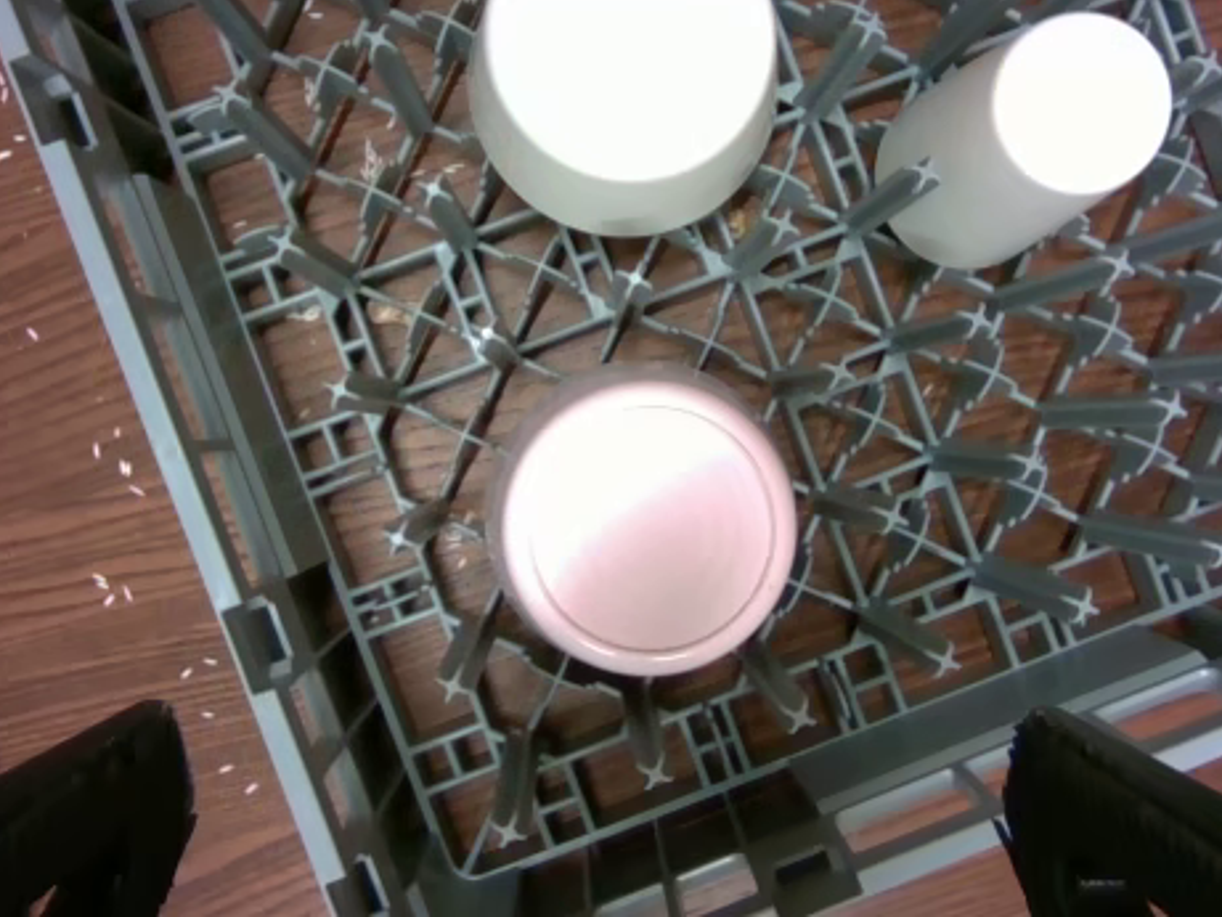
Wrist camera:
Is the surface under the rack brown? Yes, it's a brown wood-grain surface.
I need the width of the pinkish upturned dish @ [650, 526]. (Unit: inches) Around 4 inches.
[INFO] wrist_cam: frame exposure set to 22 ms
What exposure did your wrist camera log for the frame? 22 ms
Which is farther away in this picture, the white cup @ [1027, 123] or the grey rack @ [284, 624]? The grey rack.
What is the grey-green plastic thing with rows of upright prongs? A dish rack
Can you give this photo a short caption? Upturned dishes in a dish rack
